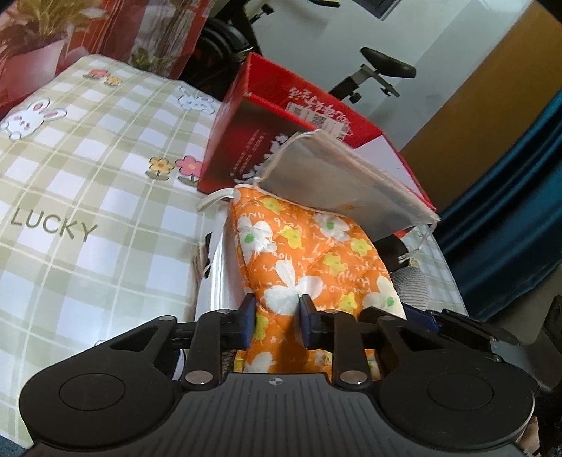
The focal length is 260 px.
Pick the farther one: the spot at (104, 293) or the spot at (394, 256).
spot at (394, 256)

Where along the depth axis is the spot at (263, 289), counting from the camera, in m? Leave out the unit.
0.146

does the spot at (99, 187) sit further than 0.12 metres away from the lens
Write 1 for yes and 0 for no.
1

Check whether the spot at (308, 242) lies at a greater depth than the spot at (124, 144). Write 1 for yes and 0 for no.
0

how far away is the spot at (265, 223) from the camera in this shot
In m, please. Leave out the unit.
0.180

